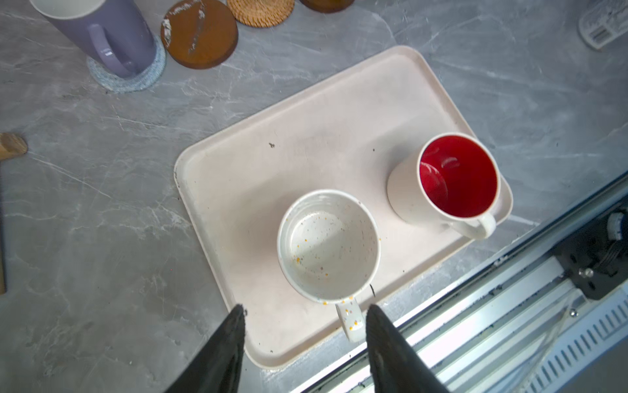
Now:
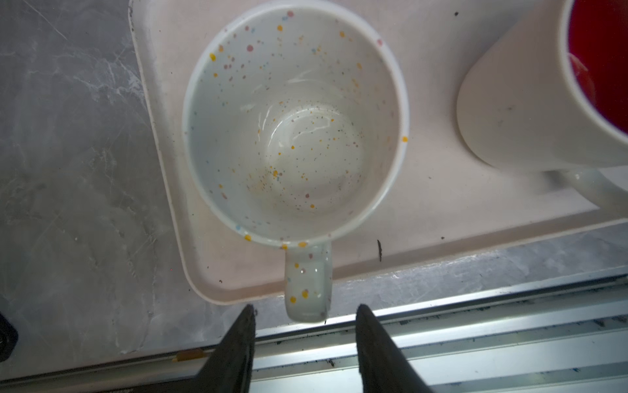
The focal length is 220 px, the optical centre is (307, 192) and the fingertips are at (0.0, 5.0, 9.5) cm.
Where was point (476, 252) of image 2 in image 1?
[422, 274]
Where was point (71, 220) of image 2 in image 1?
[124, 346]
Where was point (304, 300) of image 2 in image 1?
[355, 327]
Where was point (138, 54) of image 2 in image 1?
[185, 202]
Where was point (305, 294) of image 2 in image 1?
[356, 323]
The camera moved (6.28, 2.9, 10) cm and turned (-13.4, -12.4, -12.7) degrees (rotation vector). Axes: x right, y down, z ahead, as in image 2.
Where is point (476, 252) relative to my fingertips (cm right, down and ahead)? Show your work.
Match in image 1: (422, 274)
Lens distortion: small, but non-square pixels can throw off triangulation
Depth ≈ 15.3 cm
Right of the camera ≈ 11.7 cm
Down from the camera ≈ 3.9 cm
From the fingertips = (right, down, depth) - fingertips = (11.7, 3.9, 15.3) - (0.0, 5.0, 9.5) = (11.7, -1.1, 5.8) cm
If I closed now, would that point be between the fingertips? no
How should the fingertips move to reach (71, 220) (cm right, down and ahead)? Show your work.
Match in image 1: (124, 346)
Lens distortion: small
Without the rotation = (124, 346) rotated by (13.4, 12.4, 12.7) degrees = (189, 237)
Shift in x = 189 - 71 = 118 px
Pixels from centre = 189 - 307 = -118 px
Depth = (focal length · move right - pixels from centre · move ahead) / shift = (220 · 6.28 - (-118) · 10) / 118 = (1381.6 - (-1180)) / 118 = 2561.6 / 118 = 21.7 cm
Right of the camera ≈ -23.3 cm
Down from the camera ≈ 2.6 cm
From the fingertips = (right, down, depth) - fingertips = (-23.3, 2.6, 21.7) - (0.0, 5.0, 9.5) = (-23.3, -2.4, 12.2) cm
If I closed now, would that point be between the fingertips? no
